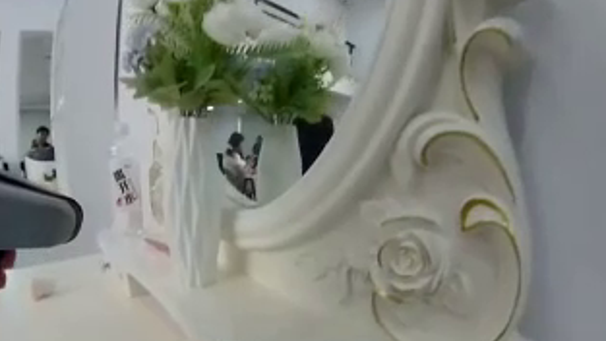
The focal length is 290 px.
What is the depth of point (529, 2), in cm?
13.6
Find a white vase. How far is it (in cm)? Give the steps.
Location: (196, 185)
Edge pixels: (165, 200), (219, 203)
Size in pixels = √((219 − 165)² + (203 − 200)²) = 54 px
Physical size ≈ 6.4 cm
Depth = focal length × physical size ÷ size in pixels = 290 × 6.4 ÷ 54 = 34.4 cm
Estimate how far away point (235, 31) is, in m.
0.246
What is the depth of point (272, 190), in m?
0.437
